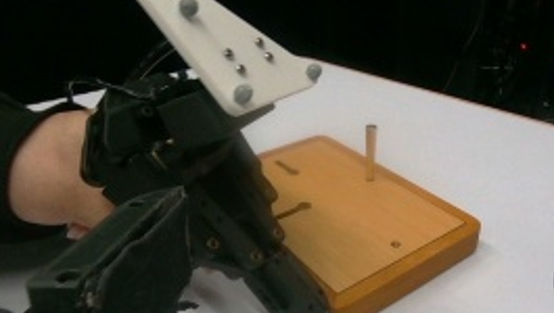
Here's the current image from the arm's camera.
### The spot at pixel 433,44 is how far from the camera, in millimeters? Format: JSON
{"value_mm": 1718}

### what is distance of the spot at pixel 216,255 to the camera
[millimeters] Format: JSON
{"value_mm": 202}

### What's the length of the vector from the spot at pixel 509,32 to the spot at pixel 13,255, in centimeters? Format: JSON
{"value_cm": 236.1}

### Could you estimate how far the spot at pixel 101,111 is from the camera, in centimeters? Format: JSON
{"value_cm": 19.9}

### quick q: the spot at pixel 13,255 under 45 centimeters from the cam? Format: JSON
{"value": true}

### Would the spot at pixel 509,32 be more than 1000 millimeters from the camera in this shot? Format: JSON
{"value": true}

